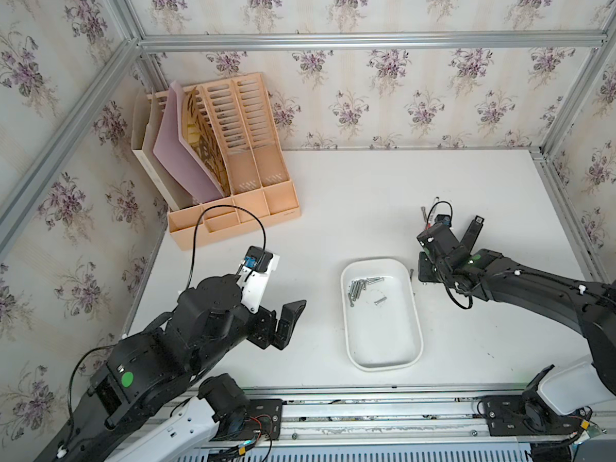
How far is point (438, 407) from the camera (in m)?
0.770
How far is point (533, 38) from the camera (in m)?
0.965
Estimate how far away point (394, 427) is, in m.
0.740
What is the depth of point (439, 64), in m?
1.056
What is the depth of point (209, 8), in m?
0.927
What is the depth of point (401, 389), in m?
0.801
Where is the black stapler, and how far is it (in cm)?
(470, 236), 99.7 cm
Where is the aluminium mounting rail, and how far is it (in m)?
(349, 419), 0.758 m
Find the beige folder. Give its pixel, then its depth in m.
(148, 109), 0.886 m
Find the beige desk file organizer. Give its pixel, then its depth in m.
(233, 122), 1.112 m
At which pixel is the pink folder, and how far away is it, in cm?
(167, 144), 83.9 cm
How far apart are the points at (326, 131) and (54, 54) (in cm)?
69.6
